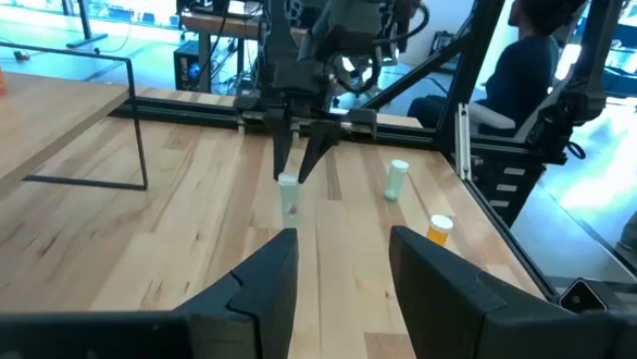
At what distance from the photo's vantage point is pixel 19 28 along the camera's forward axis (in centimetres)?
380.8

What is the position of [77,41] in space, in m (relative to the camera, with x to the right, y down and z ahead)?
(-2.599, -1.484, 3.717)

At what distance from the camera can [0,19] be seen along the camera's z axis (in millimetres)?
3865

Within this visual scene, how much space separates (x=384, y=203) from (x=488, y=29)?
38.1cm

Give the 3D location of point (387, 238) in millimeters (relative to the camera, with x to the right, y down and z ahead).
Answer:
(94, 81, 480)

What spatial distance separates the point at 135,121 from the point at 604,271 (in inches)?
96.95

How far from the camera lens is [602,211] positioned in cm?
256.5

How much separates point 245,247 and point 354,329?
161 mm

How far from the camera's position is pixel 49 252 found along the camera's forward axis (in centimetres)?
37.2

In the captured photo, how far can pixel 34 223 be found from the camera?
40.4 centimetres

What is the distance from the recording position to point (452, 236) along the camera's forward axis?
505 millimetres

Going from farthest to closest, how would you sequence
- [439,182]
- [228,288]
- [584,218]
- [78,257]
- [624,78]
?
[624,78] > [584,218] > [439,182] > [78,257] > [228,288]

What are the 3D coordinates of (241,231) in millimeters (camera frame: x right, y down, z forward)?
(-98, 66, 450)

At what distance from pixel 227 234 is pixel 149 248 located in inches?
3.58

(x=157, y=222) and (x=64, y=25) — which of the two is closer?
(x=157, y=222)

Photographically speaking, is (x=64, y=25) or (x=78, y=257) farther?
(x=64, y=25)

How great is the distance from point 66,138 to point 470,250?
48.5 cm

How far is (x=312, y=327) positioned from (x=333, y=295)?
4.8cm

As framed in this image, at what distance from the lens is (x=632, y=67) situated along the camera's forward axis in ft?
11.83

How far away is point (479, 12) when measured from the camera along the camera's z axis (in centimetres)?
62.8

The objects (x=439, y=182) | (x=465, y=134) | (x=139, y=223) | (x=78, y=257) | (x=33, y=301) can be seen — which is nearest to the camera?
(x=33, y=301)

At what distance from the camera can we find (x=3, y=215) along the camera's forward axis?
407mm

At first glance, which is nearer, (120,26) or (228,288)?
(228,288)
